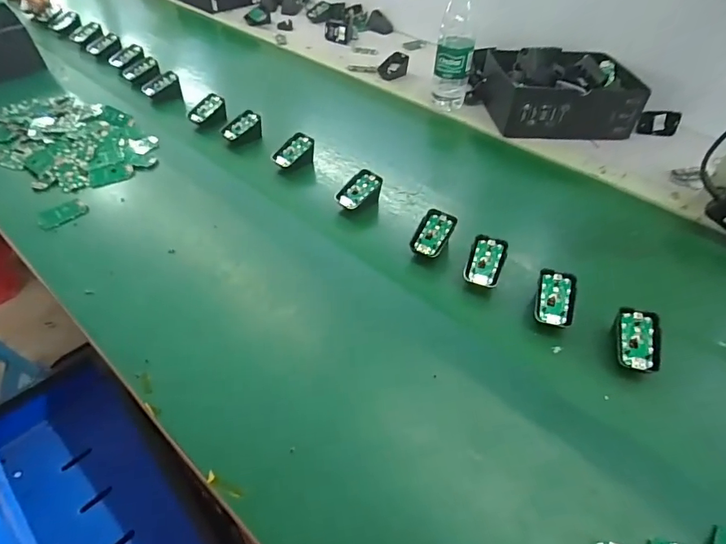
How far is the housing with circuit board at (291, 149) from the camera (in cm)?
72.2
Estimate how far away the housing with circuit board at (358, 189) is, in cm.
65.6
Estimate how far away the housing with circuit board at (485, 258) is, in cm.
55.2
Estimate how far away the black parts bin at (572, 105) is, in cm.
82.6
